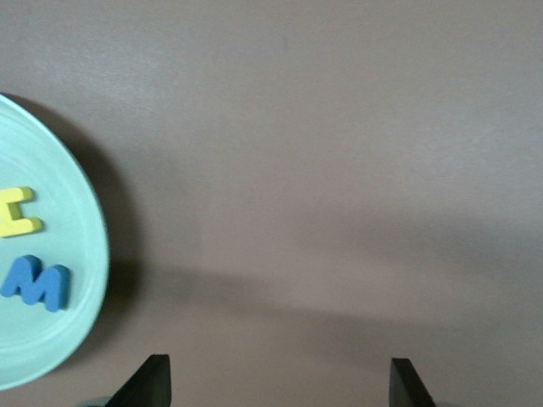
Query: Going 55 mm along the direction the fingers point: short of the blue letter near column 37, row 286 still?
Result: Yes.
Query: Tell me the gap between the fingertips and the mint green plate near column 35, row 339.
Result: Approximately 199 mm.
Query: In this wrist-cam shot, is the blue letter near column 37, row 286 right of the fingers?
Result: No.
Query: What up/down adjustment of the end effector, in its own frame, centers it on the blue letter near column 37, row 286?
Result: 21 mm up.
